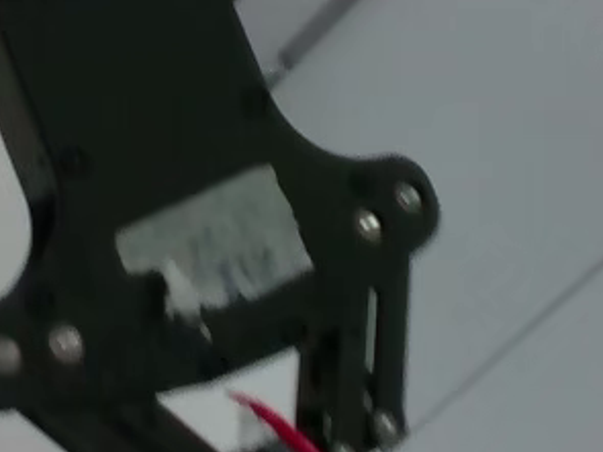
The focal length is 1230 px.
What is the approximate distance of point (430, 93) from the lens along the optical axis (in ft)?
2.19

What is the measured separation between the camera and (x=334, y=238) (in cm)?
14.7

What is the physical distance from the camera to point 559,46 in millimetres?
605

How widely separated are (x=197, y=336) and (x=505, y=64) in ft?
1.68

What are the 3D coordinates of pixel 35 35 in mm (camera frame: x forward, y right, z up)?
(139, -30, 22)

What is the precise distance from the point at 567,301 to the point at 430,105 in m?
0.16

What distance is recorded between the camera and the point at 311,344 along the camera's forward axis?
0.15m

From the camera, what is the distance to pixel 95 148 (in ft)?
0.45

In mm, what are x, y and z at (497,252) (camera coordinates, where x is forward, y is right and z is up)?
(580, 90, -12)

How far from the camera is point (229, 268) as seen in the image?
0.462ft

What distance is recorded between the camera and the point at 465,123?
2.079 ft

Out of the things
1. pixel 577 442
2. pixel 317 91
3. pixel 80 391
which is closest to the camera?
pixel 80 391

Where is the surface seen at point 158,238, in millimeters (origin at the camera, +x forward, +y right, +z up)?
(138, -16, -1)

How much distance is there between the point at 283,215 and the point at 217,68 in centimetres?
1.9

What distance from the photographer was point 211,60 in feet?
0.48

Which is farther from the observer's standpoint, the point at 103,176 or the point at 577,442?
the point at 577,442

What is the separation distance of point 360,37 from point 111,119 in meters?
0.61

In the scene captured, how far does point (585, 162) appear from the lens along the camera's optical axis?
562 mm

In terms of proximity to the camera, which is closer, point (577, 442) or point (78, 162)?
point (78, 162)

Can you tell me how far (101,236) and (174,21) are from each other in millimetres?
28

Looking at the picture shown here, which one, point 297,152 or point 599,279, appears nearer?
point 297,152

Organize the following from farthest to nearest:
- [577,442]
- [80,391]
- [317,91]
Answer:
[317,91], [577,442], [80,391]
